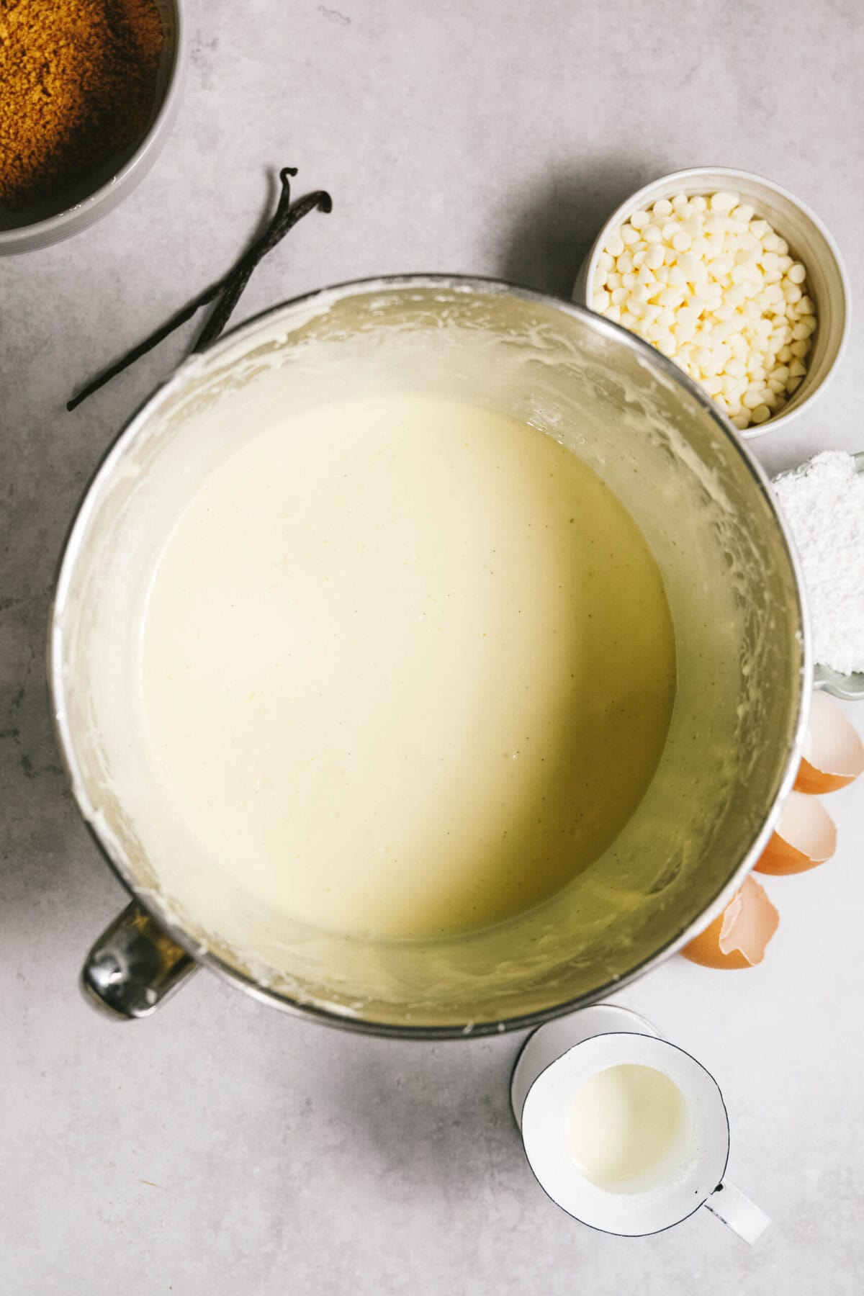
Find the depth of the stainless steel mixing bowl @ <703, 592>. [cm] -> roughly 45.7 centimeters
camera to the brown eggshell @ <737, 931> distance pls
[cm] -> roughly 49.1 centimeters
Please report the distance between the lens and the bowl rim @ <68, 579>. [cm] -> roughly 38.9 centimeters
